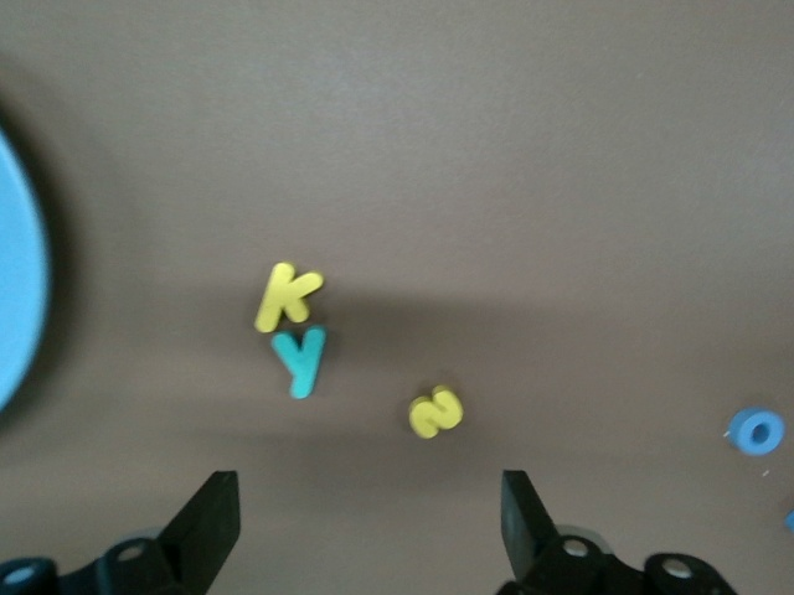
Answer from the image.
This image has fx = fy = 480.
Does the blue plate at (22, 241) appear on the left or right relative to the tool tip?
left

What vertical offset, in the gripper frame, lies between the blue plate and the gripper's approach axis? (Unit: m) Number only. Count up as positive.
+0.085

From the camera, how far is the blue plate? (Unit: m) Number only.
0.202

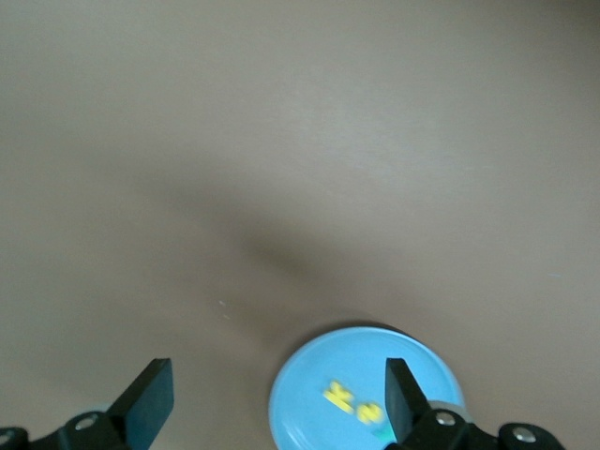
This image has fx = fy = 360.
Does the blue plate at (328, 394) appear on the left or right relative to the tool tip?
right

What vertical offset, in the gripper frame, lies between the blue plate and the gripper's approach axis? (Unit: m) Number only. Positive means up.
-0.138

From the camera, how far is the blue plate? (Unit: m) Number only.
0.395

